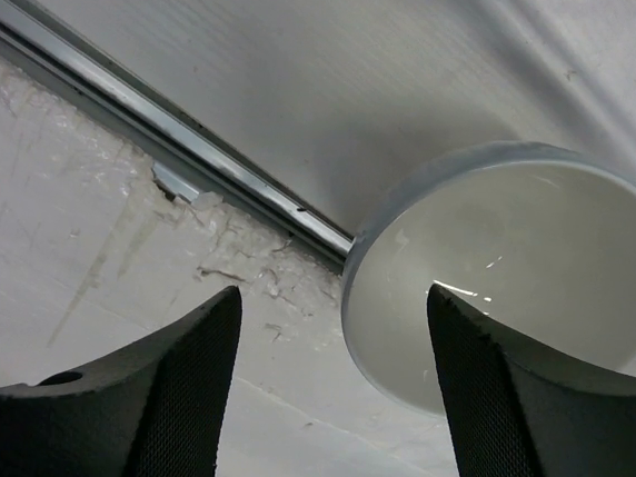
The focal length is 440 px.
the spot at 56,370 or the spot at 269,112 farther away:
the spot at 56,370
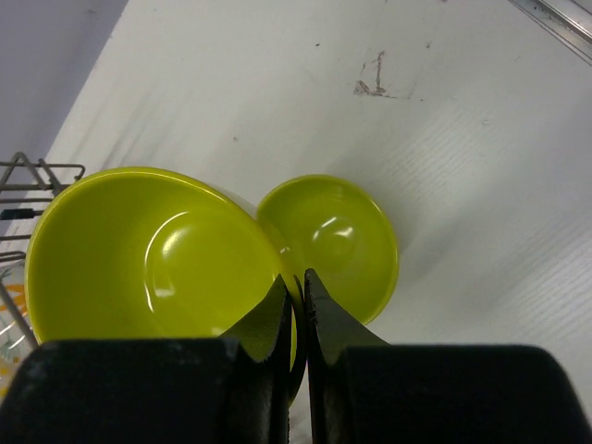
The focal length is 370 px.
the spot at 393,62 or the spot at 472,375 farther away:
the spot at 393,62
